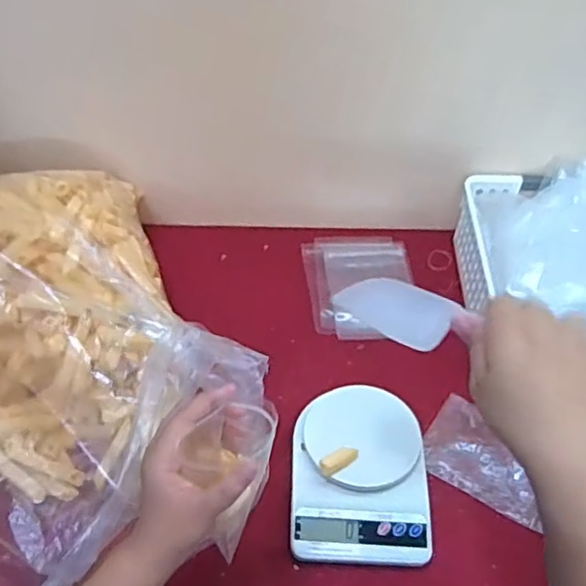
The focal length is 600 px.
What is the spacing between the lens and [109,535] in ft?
1.261

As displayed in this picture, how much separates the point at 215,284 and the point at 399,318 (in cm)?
38.9

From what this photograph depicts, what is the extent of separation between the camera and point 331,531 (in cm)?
53.3

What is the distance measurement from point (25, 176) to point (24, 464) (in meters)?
0.286

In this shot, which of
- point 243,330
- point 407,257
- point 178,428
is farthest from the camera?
point 407,257

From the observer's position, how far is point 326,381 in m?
0.672

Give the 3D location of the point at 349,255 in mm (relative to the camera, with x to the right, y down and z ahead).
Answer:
(69, -37, 808)

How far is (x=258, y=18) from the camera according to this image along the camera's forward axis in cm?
86.4

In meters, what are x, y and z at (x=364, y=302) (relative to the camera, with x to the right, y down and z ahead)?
(0.047, 0.011, 0.423)

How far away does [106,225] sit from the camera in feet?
2.064

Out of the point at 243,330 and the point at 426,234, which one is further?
the point at 426,234

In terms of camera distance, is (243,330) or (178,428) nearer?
(178,428)

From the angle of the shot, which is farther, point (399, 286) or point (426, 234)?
point (426, 234)

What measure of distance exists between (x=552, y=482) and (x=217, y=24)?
2.326 feet

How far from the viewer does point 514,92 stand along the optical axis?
2.859 ft

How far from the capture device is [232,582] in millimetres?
499

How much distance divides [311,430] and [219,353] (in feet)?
0.465

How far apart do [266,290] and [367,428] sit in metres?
0.252

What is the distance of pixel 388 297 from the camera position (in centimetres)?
42.0

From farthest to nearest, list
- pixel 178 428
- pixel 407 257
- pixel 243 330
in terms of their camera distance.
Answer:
pixel 407 257, pixel 243 330, pixel 178 428

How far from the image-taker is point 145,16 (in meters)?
0.802

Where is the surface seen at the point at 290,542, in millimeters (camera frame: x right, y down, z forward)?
(-2, 233, 526)

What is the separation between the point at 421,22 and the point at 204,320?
478 mm
